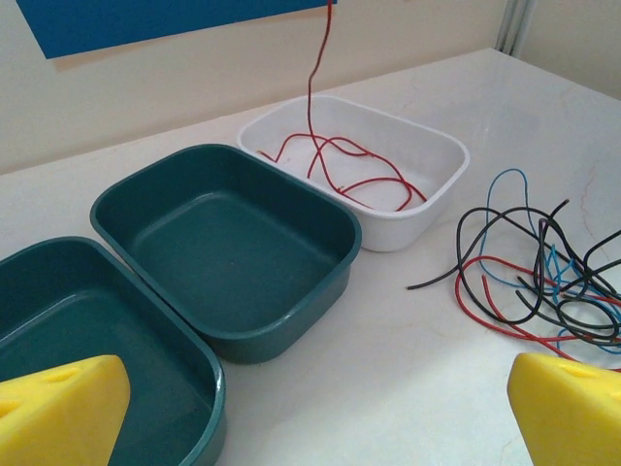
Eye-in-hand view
[request] Estimate how far the dark teal plastic tray at <72, 305> sits to the left or right of the gripper tips. In m, please.
[reply] 0.224m to the left.
[request] I need the approach-axis distance from the fingertips to the dark teal plastic tray at <72, 305>. In m, please.
[reply] 0.216m.
[request] How much more must the gripper move forward for its fingers to be level with the white plastic tray at <430, 157> in m?
[reply] 0.371m.
[request] In image terms, is the white plastic tray at <430, 157> left of the end effector?
[reply] No.
